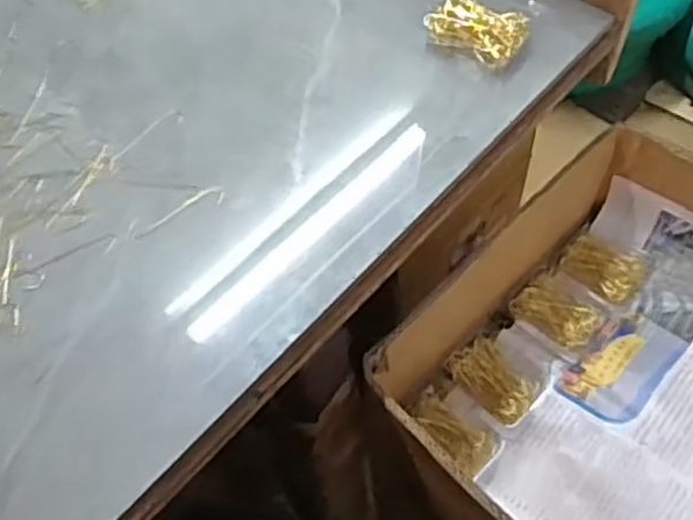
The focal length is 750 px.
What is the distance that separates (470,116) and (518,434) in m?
0.257

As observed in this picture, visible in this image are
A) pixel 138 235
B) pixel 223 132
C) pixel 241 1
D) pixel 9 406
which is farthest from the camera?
pixel 241 1

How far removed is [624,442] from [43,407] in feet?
1.380

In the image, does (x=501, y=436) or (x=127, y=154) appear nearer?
(x=127, y=154)

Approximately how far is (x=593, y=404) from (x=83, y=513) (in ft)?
1.300

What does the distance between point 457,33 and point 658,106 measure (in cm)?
125.3

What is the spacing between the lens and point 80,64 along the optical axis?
0.586m

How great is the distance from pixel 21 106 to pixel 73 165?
0.250ft

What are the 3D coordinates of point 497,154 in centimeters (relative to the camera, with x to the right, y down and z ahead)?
(10.9, -7.6, 53.6)

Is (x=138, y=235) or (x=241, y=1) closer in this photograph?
(x=138, y=235)

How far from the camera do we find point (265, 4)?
622 millimetres

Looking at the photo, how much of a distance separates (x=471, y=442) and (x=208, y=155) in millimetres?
296

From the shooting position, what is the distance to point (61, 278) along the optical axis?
1.557 ft

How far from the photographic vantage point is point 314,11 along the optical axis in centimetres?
61.4

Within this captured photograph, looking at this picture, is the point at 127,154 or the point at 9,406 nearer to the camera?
the point at 9,406

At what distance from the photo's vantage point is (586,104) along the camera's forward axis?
1.550m

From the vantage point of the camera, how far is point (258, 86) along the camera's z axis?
565 mm

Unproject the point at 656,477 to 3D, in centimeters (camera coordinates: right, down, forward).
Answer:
(23.7, 16.6, 56.5)

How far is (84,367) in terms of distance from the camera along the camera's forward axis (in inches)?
17.39

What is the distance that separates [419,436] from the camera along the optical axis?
1.599ft

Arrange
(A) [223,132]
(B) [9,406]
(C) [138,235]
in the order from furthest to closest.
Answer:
1. (A) [223,132]
2. (C) [138,235]
3. (B) [9,406]

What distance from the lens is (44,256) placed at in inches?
18.96

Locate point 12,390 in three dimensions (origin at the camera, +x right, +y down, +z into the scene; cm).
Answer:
(-18.6, 7.3, 43.3)
